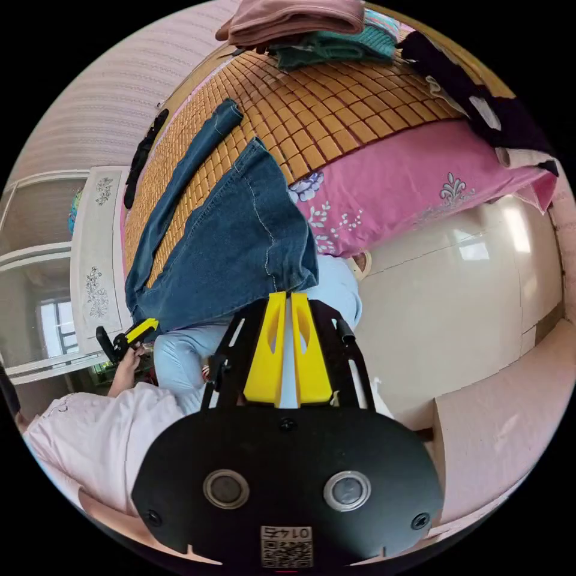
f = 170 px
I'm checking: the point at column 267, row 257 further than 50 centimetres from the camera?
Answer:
No.
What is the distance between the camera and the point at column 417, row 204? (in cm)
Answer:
About 14.4 centimetres from the camera.
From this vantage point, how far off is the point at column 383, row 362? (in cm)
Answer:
Roughly 61.3 centimetres from the viewpoint.
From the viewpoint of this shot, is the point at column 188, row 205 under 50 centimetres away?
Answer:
Yes.
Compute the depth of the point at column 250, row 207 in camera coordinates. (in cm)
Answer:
Roughly 21.4 centimetres from the viewpoint.
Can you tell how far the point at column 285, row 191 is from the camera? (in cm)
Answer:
I'd say 18.1 centimetres.
